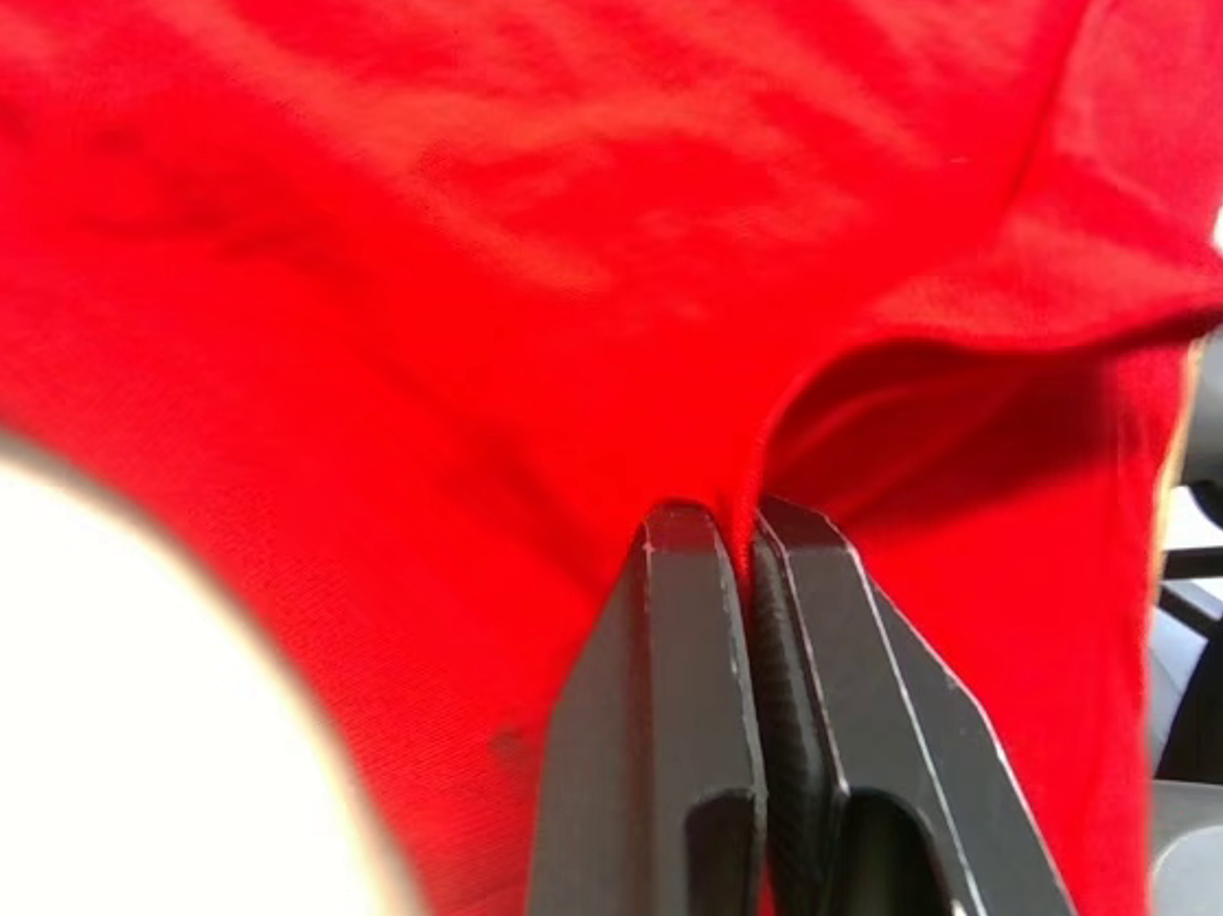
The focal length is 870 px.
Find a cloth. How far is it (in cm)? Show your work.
Pixel: (415, 253)
Edges: (55, 450), (1164, 450)
Apparent size = 1164 − 55 = 1109 px
True size ≈ 14.5 cm
Depth = focal length × true size ÷ apparent size = 870 × 14.5 ÷ 1109 = 11.4 cm
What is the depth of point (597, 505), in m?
0.102
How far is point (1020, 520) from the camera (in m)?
0.111
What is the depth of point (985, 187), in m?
0.144
